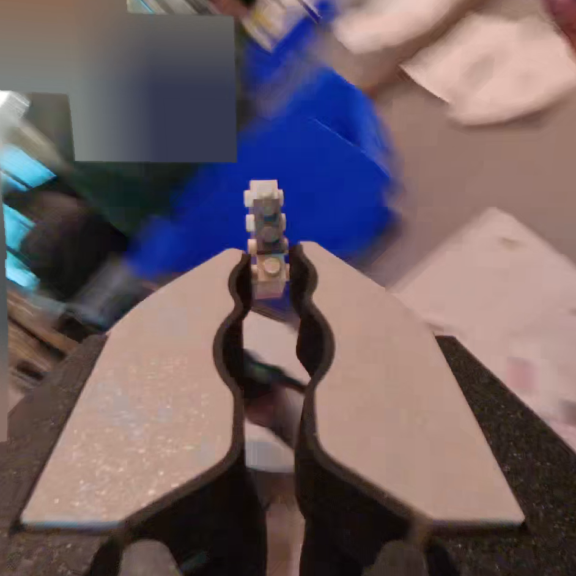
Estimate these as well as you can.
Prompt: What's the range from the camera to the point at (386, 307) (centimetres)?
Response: 10.2

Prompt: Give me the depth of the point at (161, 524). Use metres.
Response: 0.064

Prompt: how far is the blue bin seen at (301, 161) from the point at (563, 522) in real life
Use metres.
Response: 0.319

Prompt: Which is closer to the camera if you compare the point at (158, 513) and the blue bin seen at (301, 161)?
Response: point at (158, 513)

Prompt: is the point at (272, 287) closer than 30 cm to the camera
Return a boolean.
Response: true

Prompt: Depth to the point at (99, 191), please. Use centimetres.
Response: 72.6

